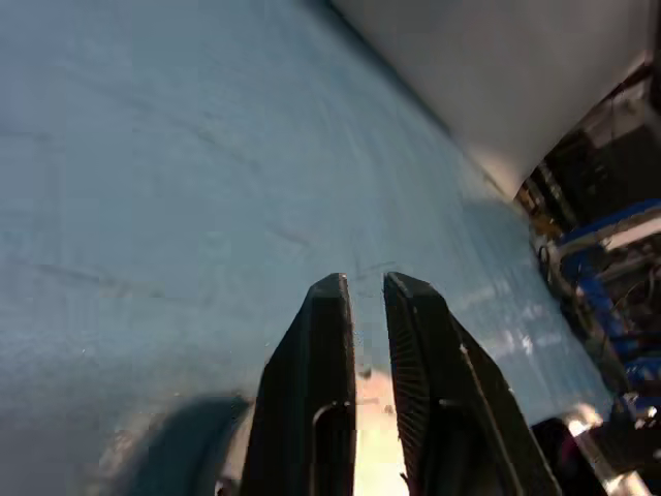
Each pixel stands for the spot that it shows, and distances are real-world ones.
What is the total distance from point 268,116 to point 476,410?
24.1 centimetres

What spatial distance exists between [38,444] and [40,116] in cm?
10.6

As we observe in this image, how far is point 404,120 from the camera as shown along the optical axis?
21.43 inches

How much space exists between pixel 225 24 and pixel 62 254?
220 mm

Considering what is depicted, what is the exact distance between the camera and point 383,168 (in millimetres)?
388

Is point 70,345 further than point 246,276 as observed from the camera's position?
No

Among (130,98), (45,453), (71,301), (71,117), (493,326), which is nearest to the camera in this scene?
(45,453)

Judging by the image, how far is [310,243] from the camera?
238 mm

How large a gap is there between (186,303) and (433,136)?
22.69 inches

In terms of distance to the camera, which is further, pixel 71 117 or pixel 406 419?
pixel 71 117

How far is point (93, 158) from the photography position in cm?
14.8

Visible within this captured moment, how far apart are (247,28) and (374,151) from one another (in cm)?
15.7

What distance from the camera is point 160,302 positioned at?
14.3cm

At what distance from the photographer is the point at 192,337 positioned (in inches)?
5.80

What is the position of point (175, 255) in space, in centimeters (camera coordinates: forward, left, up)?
(15.8, 5.9, -0.2)

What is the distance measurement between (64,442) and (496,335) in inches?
16.31

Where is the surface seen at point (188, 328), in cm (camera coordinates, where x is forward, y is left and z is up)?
(14.8, 5.1, -2.9)

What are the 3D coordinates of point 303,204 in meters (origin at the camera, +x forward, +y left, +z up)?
(0.251, 0.015, 0.028)

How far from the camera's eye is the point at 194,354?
14.5 centimetres

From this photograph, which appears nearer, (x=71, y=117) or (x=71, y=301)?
(x=71, y=301)

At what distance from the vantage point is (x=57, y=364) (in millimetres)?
110

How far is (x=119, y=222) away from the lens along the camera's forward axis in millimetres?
144

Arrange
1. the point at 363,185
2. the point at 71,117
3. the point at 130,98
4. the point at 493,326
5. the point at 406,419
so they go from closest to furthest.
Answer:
the point at 406,419 → the point at 71,117 → the point at 130,98 → the point at 363,185 → the point at 493,326
